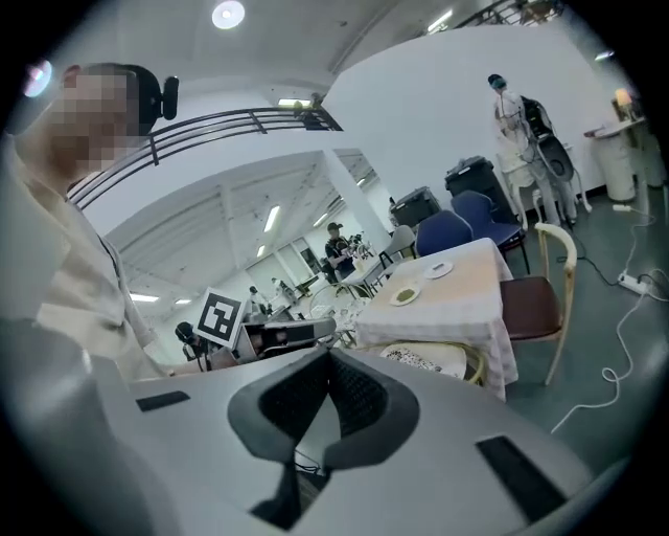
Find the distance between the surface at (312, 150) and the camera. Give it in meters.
1.98
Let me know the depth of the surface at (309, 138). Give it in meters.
2.02
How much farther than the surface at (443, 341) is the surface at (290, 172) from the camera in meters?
2.06
